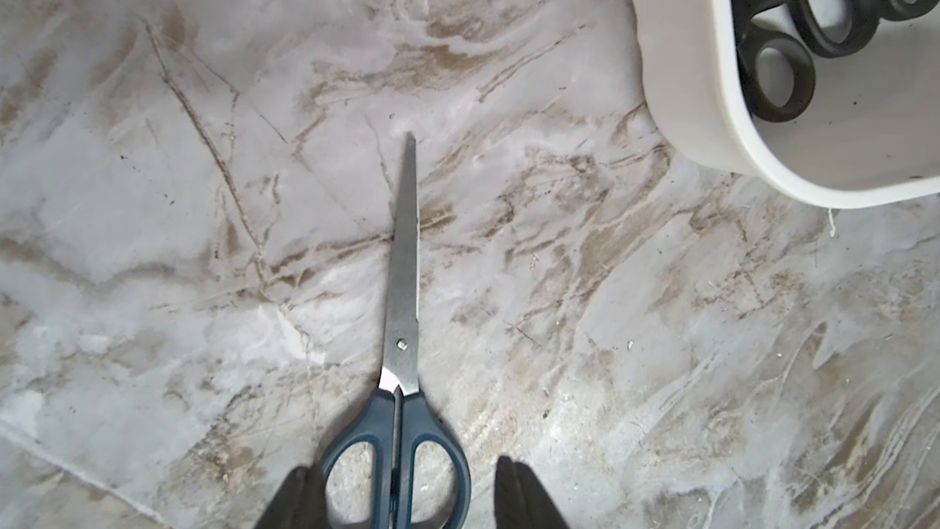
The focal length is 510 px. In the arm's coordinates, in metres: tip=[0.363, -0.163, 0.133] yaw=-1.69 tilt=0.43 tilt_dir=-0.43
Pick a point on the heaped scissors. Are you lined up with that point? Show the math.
Heaped scissors: pixel (394, 424)
Going straight down, the gripper lands at: (376, 310)
Offset right in the image ≈ 0.006 m
Offset up in the image ≈ -0.044 m
Image right, in the arm's axes = (cos(yaw), sin(yaw)) = (cos(-1.69), sin(-1.69)) = (-0.119, -0.993)
Image up, in the arm's axes = (-sin(yaw), cos(yaw)) = (0.993, -0.119)
Move = offset right * image right + offset up * image up = 0.006 * (-0.119, -0.993) + (-0.044) * (0.993, -0.119) = (-0.044, -0.001) m
Goal = tip + move = (0.363, -0.163) + (-0.044, -0.001) = (0.319, -0.164) m
Distance to move = sqrt((-0.044)^2 + (-0.001)^2) = 0.044 m
Lined up (within 0.02 m)? 0.044 >= 0.02, so no
